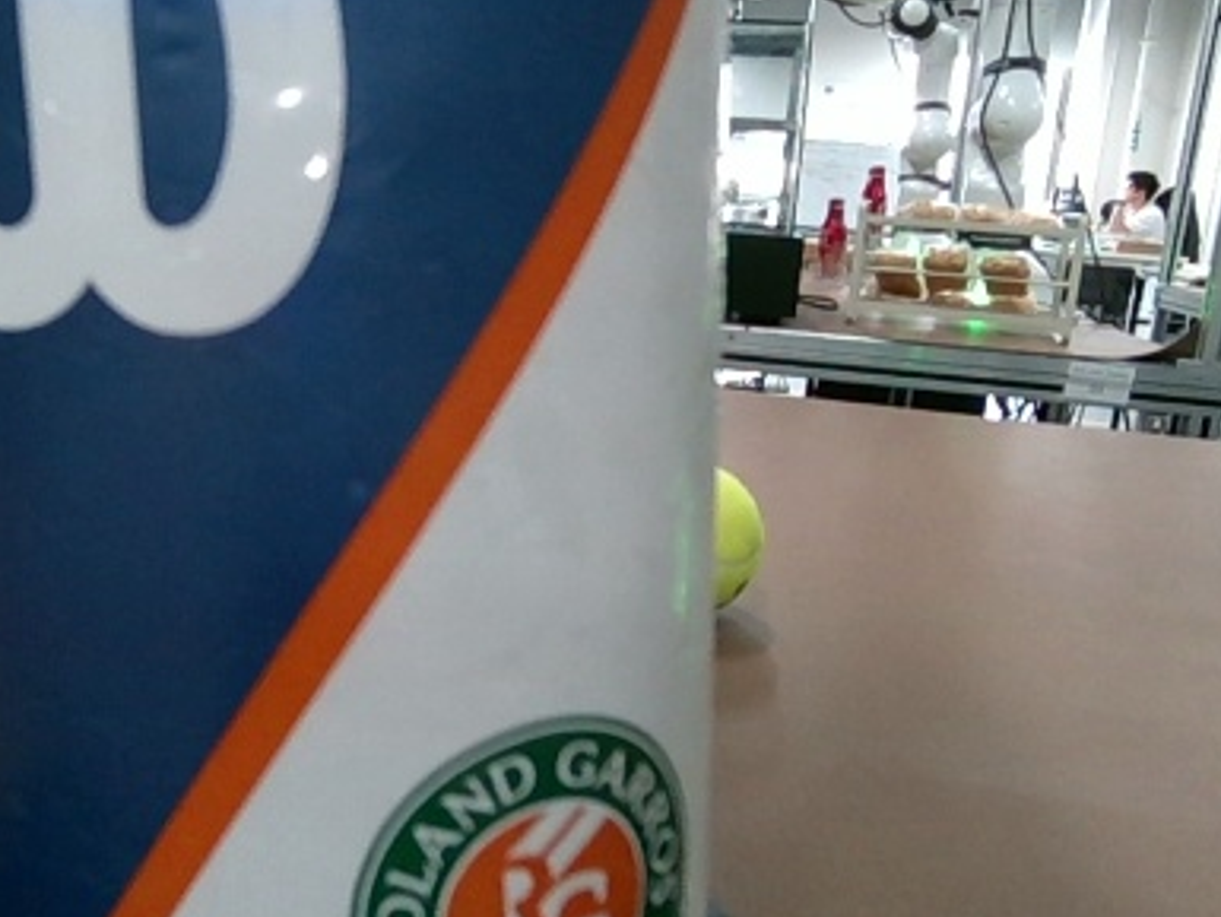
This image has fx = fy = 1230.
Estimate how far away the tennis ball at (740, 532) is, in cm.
51.2
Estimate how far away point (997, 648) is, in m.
0.512
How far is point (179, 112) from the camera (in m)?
0.070
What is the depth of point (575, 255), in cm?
7.7
